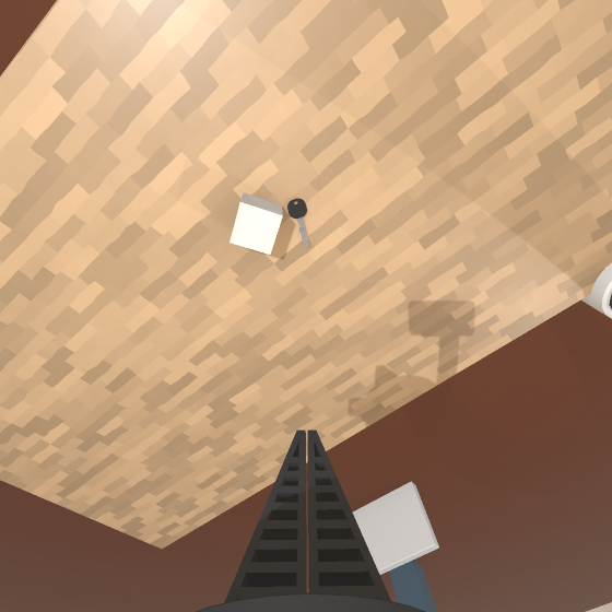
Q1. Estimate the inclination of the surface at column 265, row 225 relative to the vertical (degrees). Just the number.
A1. 90

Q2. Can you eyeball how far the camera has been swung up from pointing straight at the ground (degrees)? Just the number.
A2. 30

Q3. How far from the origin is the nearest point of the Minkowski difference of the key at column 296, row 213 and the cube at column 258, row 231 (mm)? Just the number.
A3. 6

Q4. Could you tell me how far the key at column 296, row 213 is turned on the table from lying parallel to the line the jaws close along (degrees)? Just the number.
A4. 77

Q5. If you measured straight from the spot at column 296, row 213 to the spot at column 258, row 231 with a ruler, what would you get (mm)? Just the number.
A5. 53

